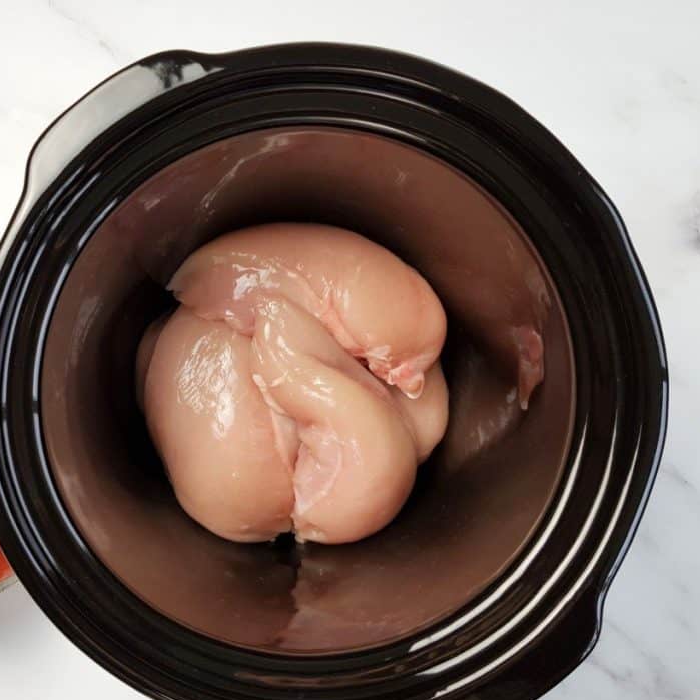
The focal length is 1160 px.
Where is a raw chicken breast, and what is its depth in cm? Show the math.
Position in the image: (324, 291)
Endpoints: (193, 254), (446, 332)
Size in pixels = √((446 - 193)² + (332 - 254)²) = 265 px
Actual size ≈ 9.5 cm
Depth = focal length · actual size / size in pixels = 1160 · 9.5 / 265 = 41.6 cm
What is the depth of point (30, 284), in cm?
36.6
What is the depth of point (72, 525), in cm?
37.4
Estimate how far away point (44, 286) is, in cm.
36.8
